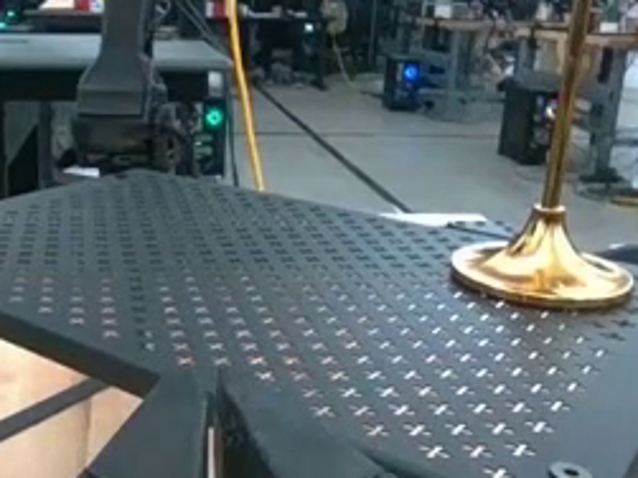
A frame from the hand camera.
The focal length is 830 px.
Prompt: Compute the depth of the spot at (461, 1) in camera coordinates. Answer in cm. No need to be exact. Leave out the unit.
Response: 551

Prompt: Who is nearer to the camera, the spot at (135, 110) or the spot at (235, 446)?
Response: spot at (235, 446)

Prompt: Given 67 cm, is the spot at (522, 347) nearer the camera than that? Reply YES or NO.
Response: YES

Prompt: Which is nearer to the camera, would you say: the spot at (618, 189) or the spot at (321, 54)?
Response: spot at (618, 189)

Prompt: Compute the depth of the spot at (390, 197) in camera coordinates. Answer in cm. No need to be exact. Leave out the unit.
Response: 420

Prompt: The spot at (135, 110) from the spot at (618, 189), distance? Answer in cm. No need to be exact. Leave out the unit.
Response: 408

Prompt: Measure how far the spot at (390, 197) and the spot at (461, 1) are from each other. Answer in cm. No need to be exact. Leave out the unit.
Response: 191

